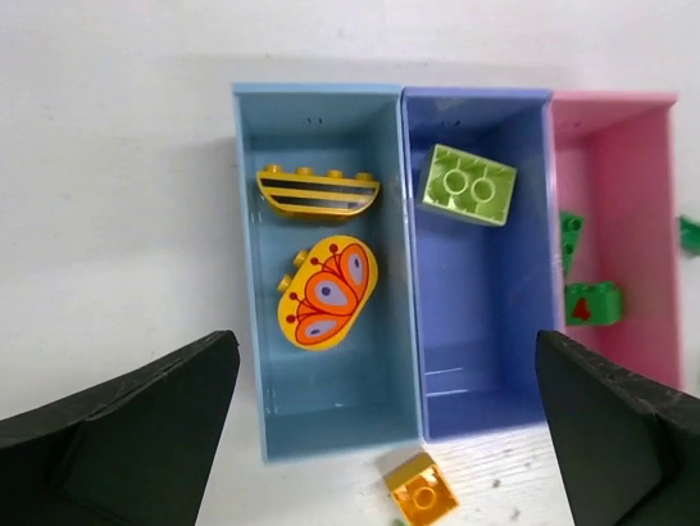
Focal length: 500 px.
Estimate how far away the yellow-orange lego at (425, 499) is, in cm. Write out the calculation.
Real size ≈ 3.7 cm
Opposite edges: (404, 464), (437, 519)
Size in the image = √((437 − 404)² + (519 − 464)²) = 64 px
Distance = focal length × real size ÷ size in the image = 500 × 3.7 ÷ 64 = 28.9 cm
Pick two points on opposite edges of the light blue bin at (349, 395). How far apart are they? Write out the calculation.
Real size ≈ 16.5 cm
Opposite edges: (316, 85), (339, 449)
Size in the image = √((339 − 316)² + (449 − 85)²) = 365 px
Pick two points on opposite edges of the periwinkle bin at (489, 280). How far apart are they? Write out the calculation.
Real size ≈ 16.5 cm
Opposite edges: (474, 90), (496, 429)
Size in the image = √((496 − 474)² + (429 − 90)²) = 340 px
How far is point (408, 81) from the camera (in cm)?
30.4
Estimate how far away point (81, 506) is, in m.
0.079
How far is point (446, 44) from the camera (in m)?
0.308
